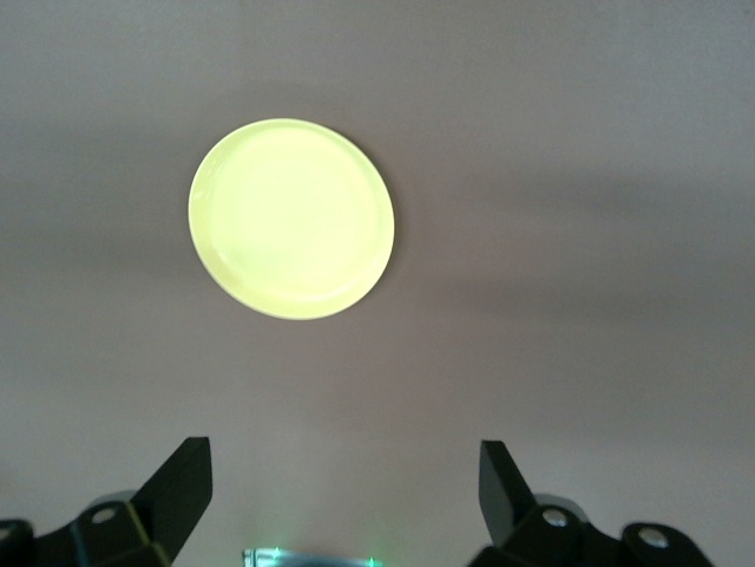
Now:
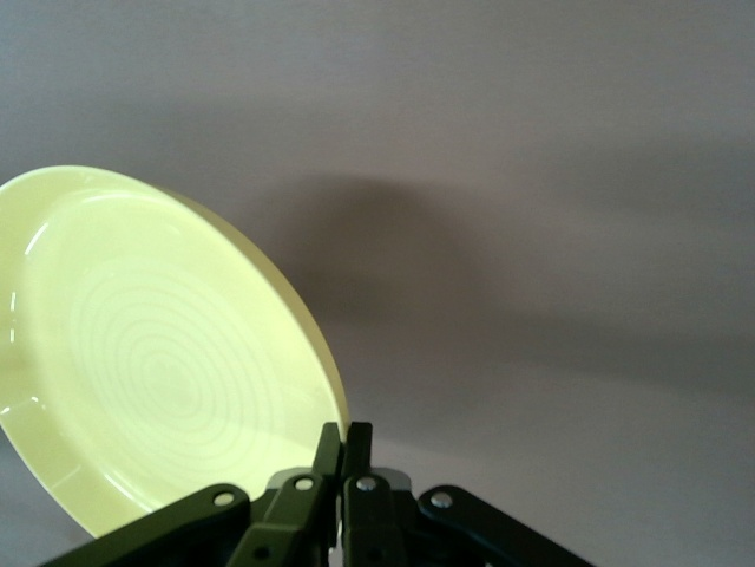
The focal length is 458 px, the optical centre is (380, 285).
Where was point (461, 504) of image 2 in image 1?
on the gripper
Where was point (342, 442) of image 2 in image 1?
on the gripper
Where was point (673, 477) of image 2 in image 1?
[452, 331]
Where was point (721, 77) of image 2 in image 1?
[434, 79]
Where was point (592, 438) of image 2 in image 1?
[403, 311]
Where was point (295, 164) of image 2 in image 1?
[189, 132]
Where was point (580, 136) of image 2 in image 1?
[368, 112]
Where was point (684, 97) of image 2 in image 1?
[418, 90]
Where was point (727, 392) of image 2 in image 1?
[471, 268]
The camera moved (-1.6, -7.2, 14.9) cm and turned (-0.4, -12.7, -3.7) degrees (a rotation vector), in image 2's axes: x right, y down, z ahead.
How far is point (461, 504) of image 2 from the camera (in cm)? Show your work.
In image 1: it moves with the camera, so can't triangulate
Depth by eye ~ 10.8 cm
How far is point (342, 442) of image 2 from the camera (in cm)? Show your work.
In image 1: it moves with the camera, so can't triangulate
Depth by eye ~ 14.4 cm
